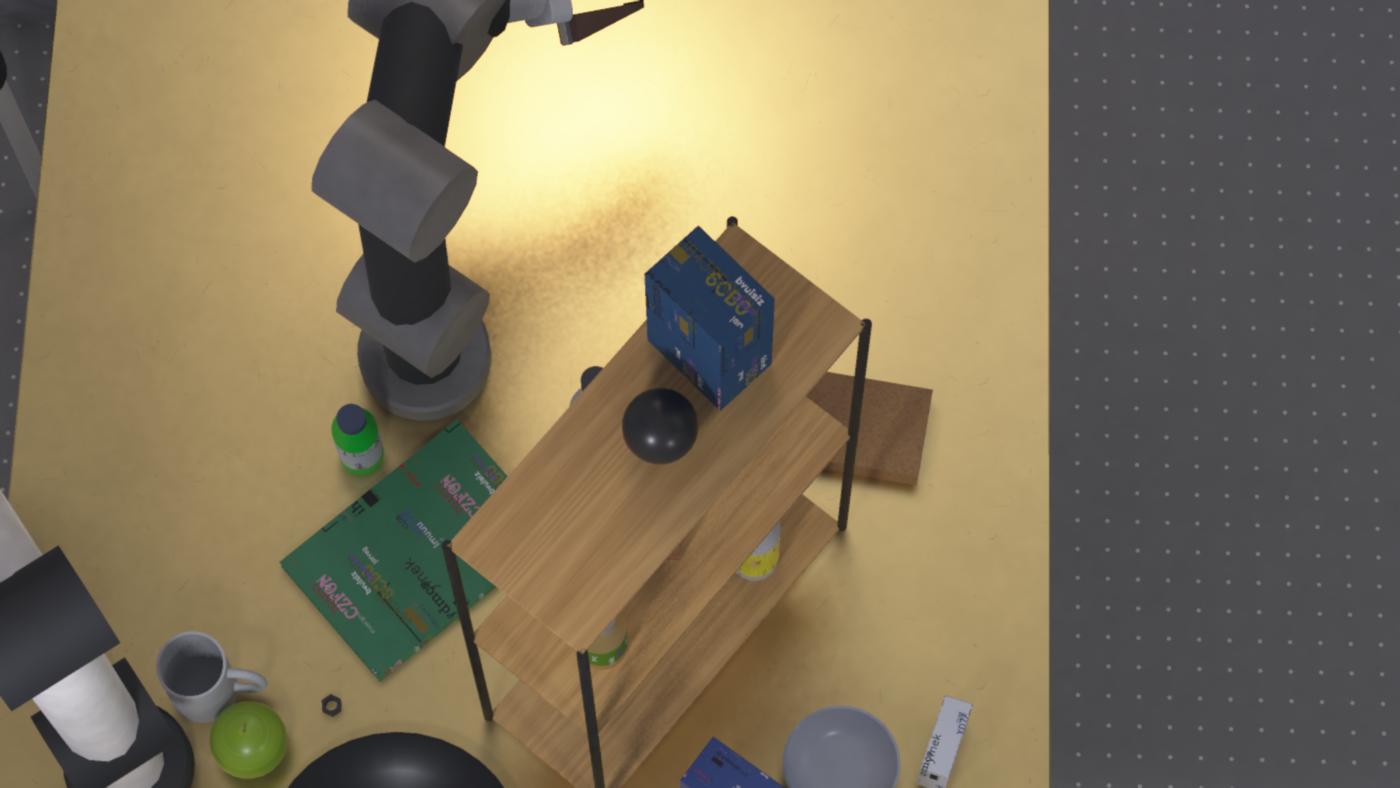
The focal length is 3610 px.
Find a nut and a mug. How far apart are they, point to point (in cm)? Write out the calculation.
Nut: pixel (336, 709), depth ≈ 371.3 cm
Mug: pixel (201, 676), depth ≈ 373.1 cm
Offset across the image ≈ 14.5 cm
Depth offset = 373.1 - 371.3 = 1.8 cm
Total distance = sqrt(offset across the image^2 + depth offset^2) = sqrt(14.5^2 + 1.8^2) = 14.6 cm
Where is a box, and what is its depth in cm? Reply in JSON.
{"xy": [709, 317], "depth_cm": 302.0}
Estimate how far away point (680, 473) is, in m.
3.151
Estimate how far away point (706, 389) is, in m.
3.151
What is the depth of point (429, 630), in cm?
373.5
